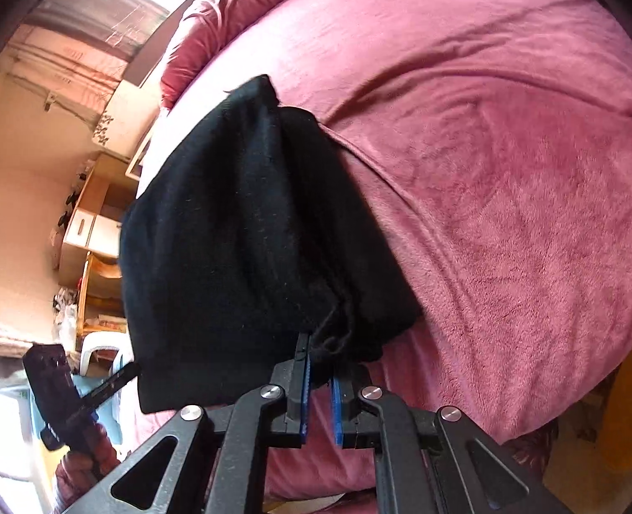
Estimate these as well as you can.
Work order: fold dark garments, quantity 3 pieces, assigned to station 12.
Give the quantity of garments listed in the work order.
3 pieces

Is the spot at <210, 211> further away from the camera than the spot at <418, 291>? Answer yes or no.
Yes.

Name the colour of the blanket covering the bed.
Pink

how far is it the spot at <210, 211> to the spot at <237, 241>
The 3D distance between the spot at <210, 211> and the spot at <237, 241> comes to 1.0 inches.

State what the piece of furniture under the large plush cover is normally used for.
It is a bed, normally used for sleeping or resting.

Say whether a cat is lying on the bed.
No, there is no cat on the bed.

